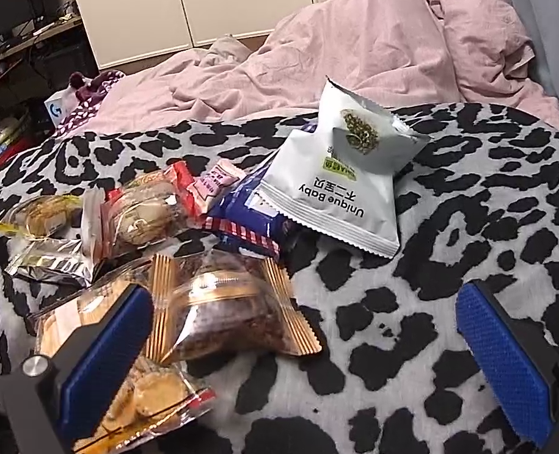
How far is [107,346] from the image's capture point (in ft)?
0.285

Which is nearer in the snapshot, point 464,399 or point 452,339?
point 464,399

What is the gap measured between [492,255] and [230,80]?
2.343 feet

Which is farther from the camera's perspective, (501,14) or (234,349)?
(501,14)

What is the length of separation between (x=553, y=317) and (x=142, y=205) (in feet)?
0.802

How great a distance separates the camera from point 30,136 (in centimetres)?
163.0

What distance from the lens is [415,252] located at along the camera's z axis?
0.195 metres

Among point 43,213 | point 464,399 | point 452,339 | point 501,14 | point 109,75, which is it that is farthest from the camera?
point 109,75

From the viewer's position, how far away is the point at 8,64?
130.0 centimetres

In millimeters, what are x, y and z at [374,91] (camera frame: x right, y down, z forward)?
(155, -220, 569)

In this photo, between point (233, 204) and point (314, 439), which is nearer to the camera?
point (314, 439)

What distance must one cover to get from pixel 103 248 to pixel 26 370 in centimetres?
16.3

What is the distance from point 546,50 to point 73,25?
63.36 inches

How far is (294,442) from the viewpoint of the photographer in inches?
5.46

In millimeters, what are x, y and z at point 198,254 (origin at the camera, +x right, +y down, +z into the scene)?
(-40, 14, 181)

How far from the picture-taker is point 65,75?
1.290m

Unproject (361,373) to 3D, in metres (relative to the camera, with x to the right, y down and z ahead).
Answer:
(0.035, 0.066, 0.156)

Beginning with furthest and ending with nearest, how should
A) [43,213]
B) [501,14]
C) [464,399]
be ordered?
1. [501,14]
2. [43,213]
3. [464,399]

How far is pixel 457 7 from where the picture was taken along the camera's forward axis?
0.667 m

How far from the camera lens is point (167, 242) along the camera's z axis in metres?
0.239

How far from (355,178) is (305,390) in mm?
110

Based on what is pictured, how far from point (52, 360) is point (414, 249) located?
0.179m

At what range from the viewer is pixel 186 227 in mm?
234
